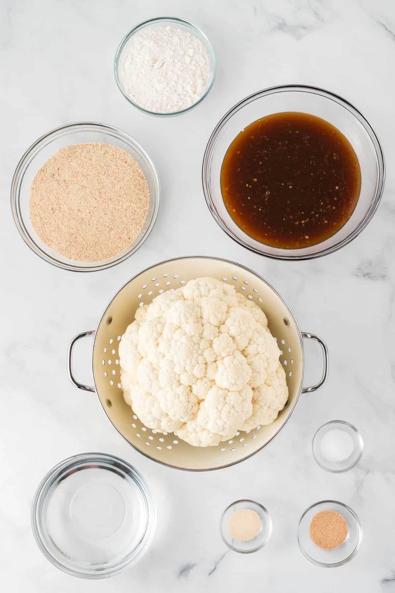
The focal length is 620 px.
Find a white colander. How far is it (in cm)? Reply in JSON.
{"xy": [125, 316], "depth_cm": 69.9}
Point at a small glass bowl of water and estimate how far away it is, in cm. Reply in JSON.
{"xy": [93, 516], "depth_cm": 75.7}
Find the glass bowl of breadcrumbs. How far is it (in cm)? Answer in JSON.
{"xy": [85, 197], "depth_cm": 71.7}
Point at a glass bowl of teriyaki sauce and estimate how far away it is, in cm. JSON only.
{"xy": [293, 172], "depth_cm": 69.1}
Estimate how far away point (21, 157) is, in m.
0.73
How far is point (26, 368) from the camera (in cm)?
73.9
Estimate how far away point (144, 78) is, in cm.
71.4
